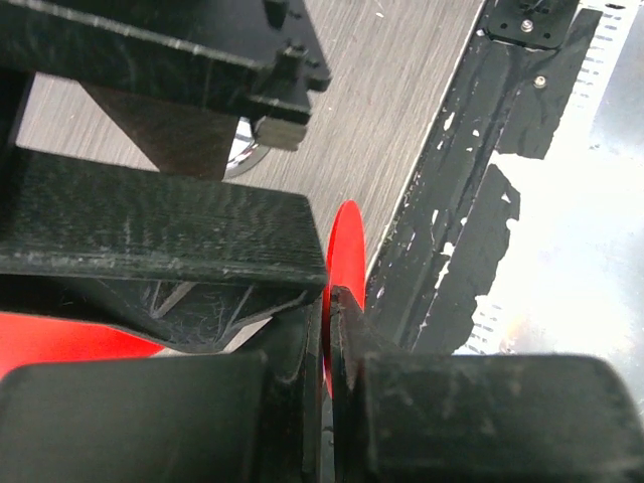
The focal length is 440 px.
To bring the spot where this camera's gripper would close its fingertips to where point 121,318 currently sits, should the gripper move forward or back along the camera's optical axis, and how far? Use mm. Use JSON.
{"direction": "back", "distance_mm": 43}

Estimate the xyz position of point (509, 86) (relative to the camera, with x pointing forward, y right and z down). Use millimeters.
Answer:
(406, 179, -148)

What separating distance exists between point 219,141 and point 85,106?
49.9cm

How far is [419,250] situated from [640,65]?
10.03 inches

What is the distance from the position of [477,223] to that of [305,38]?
0.354 meters

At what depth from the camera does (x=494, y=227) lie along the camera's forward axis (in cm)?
39.6

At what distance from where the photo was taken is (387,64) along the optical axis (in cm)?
44.7

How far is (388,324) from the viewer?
1.370 feet

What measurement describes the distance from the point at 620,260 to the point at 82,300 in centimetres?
40.7

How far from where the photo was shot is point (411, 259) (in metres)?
0.418

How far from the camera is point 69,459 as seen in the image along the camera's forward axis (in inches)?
1.20

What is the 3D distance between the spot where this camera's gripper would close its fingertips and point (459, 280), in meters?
0.281

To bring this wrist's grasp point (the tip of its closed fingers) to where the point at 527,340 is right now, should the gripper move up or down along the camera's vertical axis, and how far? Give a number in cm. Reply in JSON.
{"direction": "down", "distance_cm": 6.9}

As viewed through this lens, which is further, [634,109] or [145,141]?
[634,109]

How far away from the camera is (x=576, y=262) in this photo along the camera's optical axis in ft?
1.221

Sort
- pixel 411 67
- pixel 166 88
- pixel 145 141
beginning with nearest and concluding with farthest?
pixel 166 88
pixel 145 141
pixel 411 67

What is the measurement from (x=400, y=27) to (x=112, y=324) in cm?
43.9

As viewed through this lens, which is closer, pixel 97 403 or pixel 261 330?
pixel 97 403

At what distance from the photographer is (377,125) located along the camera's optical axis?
1.456ft

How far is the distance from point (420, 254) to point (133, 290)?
344mm

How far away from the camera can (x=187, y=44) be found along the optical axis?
0.060 metres

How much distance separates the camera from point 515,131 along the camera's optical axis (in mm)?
399

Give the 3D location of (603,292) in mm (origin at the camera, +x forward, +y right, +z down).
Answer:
(363, 242, 44)

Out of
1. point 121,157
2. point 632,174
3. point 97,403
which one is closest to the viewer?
point 97,403

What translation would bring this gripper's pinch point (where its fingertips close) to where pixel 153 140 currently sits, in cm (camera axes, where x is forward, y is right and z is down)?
(0.7, -6.2, -5.5)

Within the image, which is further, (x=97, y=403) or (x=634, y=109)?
(x=634, y=109)

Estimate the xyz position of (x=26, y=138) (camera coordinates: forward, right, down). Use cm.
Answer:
(59.2, -39.5, -13.8)
